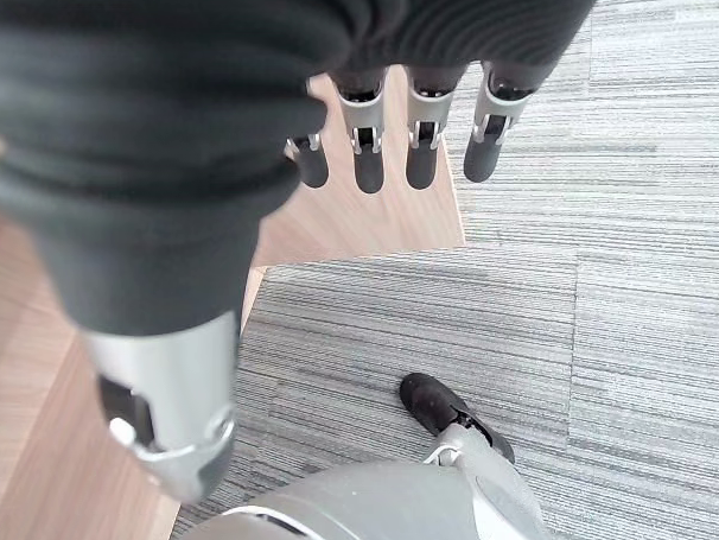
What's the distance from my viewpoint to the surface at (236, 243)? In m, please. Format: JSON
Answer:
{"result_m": 0.062}
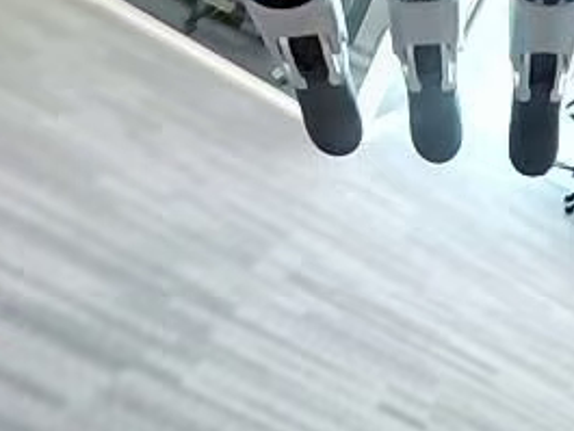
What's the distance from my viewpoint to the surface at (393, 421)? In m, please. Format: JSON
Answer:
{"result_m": 1.212}
